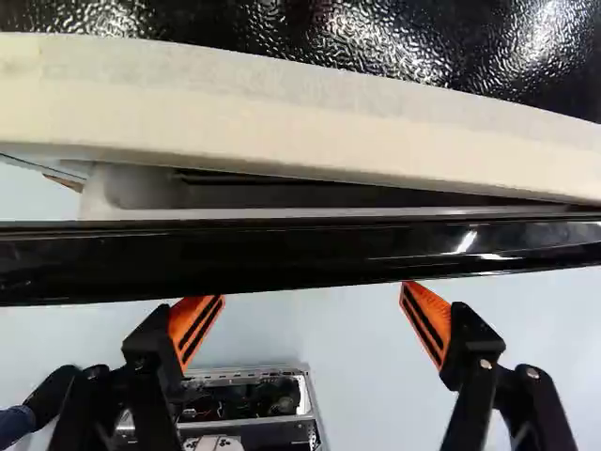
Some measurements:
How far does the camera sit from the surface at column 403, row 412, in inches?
The surface at column 403, row 412 sits about 39 inches away.
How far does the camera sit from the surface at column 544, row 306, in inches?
The surface at column 544, row 306 sits about 43 inches away.
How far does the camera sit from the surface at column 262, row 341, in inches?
The surface at column 262, row 341 sits about 35 inches away.
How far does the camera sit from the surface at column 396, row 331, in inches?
The surface at column 396, row 331 sits about 38 inches away.
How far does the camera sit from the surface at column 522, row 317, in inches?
The surface at column 522, row 317 sits about 42 inches away.
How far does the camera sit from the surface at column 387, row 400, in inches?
The surface at column 387, row 400 sits about 38 inches away.
